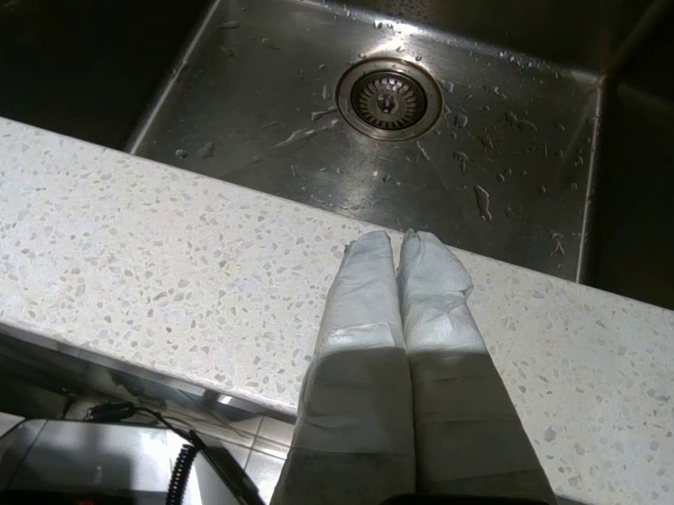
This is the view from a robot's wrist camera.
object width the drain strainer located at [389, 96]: 121 mm
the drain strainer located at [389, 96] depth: 584 mm
